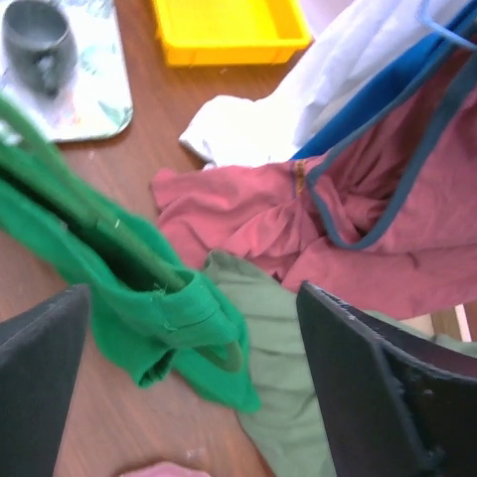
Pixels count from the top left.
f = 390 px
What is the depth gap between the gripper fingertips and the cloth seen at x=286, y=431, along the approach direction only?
4.6 cm
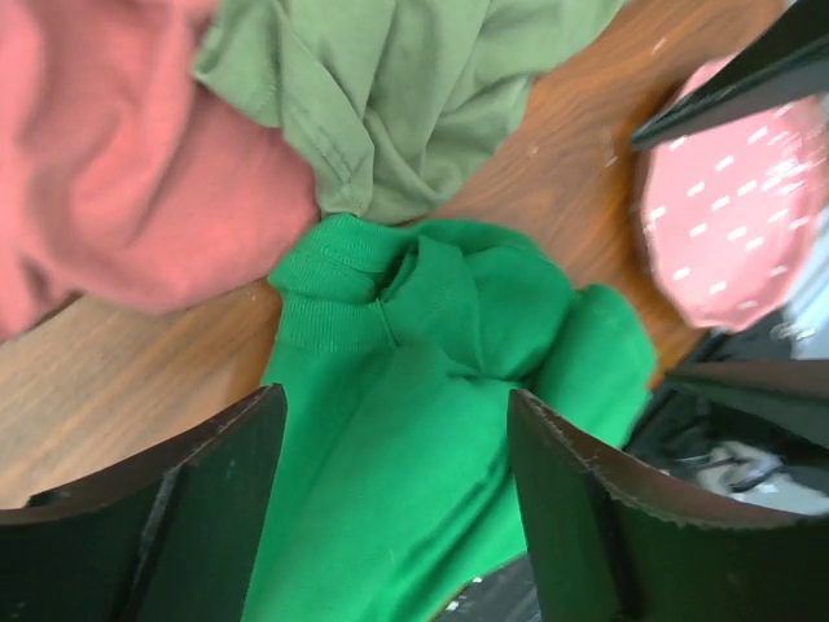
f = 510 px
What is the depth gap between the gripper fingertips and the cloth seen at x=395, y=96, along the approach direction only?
13.2 cm
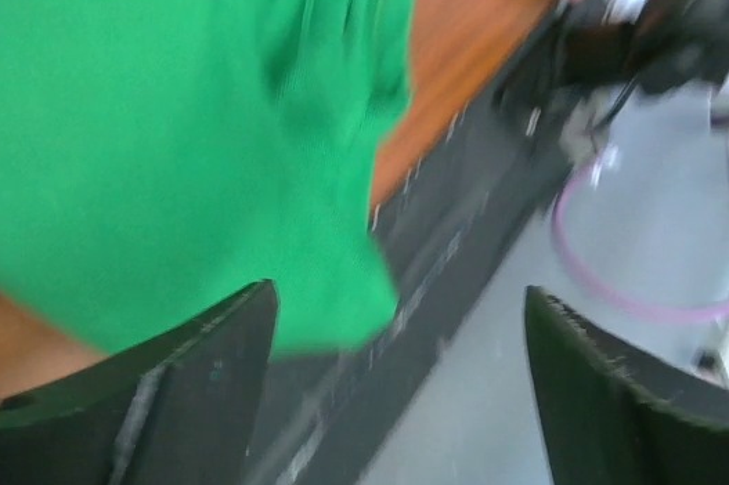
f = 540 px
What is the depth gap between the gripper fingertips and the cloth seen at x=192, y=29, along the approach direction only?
11.8 cm
